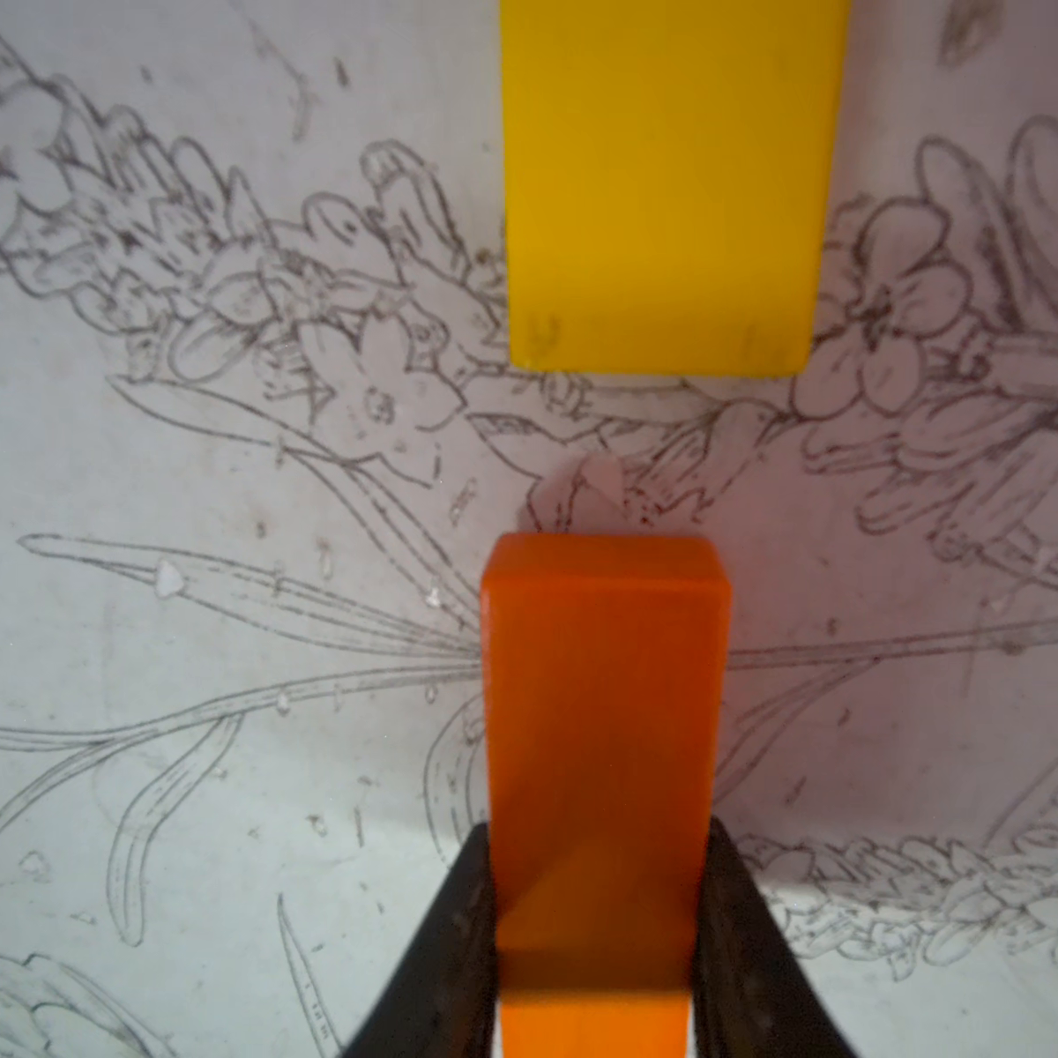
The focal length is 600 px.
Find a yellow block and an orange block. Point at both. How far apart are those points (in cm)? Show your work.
Yellow block: at (671, 104), depth ≈ 5.6 cm
Orange block: at (577, 777), depth ≈ 7.6 cm
Gap across the image ≈ 6.8 cm
Depth gap = 7.6 - 5.6 = 2.0 cm
Total distance = √(gap across the image² + depth gap²) = √(6.8² + 2.0²) = 7.1 cm
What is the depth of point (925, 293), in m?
0.070
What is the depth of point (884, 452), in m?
0.076
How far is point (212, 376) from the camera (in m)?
0.082
